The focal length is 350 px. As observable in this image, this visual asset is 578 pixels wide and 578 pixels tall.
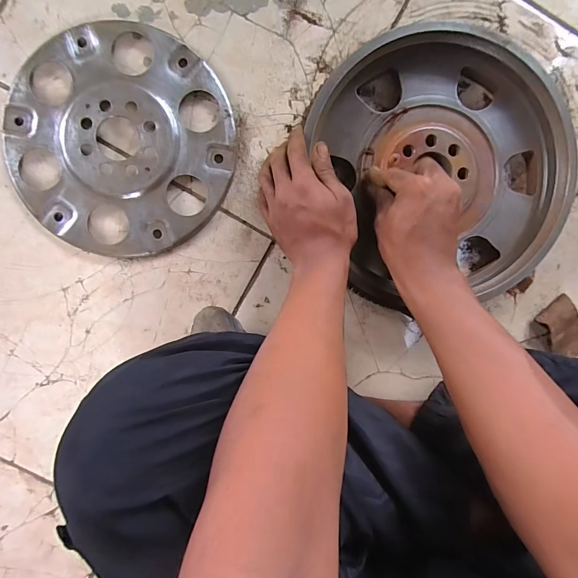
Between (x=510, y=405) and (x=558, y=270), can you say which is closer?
(x=510, y=405)

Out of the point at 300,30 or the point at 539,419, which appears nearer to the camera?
the point at 539,419

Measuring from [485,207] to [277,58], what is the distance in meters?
0.307

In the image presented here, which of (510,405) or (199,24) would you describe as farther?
(199,24)

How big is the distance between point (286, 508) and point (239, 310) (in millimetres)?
290

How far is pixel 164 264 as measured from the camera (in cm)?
42.4

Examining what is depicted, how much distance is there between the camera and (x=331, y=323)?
28.3cm

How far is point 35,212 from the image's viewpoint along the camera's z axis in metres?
0.399

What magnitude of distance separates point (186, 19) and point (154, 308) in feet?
1.121

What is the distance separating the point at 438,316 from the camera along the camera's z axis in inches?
12.13

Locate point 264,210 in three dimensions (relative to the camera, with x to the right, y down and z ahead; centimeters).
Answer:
(-2.7, -8.8, 38.9)

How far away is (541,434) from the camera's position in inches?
9.78

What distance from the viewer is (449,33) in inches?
14.97

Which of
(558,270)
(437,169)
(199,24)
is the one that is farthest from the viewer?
(558,270)

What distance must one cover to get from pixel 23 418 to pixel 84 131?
1.172 feet

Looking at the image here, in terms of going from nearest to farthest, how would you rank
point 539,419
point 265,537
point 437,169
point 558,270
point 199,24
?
1. point 265,537
2. point 539,419
3. point 437,169
4. point 199,24
5. point 558,270

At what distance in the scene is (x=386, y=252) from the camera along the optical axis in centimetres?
34.9

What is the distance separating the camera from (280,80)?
0.416 m

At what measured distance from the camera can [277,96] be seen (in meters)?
0.416

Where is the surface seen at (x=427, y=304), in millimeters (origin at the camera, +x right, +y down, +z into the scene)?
(126, 14, 316)

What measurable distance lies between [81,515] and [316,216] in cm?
29.1

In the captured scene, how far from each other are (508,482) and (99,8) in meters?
0.612

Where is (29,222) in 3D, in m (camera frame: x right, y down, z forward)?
(-0.304, -0.078, 0.402)
